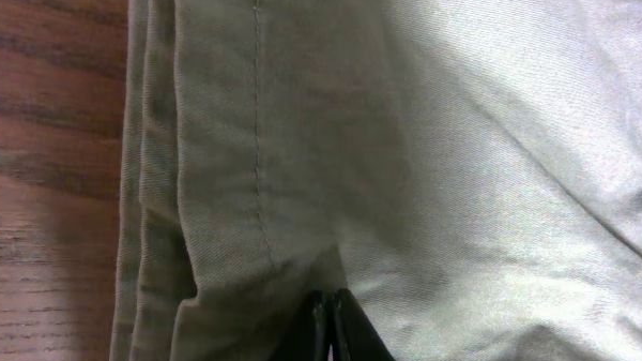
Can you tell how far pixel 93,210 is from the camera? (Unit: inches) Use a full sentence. The camera depth at pixel 93,210 is 3.2 in.
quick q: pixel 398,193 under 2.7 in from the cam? no
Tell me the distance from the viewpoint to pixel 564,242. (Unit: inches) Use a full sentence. From the viewpoint of this photo, pixel 564,242 is 4.9 in away.
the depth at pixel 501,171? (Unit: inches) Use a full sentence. The camera is separated from pixel 501,171 by 4.6 in.
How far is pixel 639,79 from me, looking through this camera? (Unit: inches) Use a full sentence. The distance from the camera to pixel 639,79 is 5.0 in.
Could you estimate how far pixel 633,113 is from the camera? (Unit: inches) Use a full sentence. Pixel 633,113 lies at roughly 5.0 in from the camera.
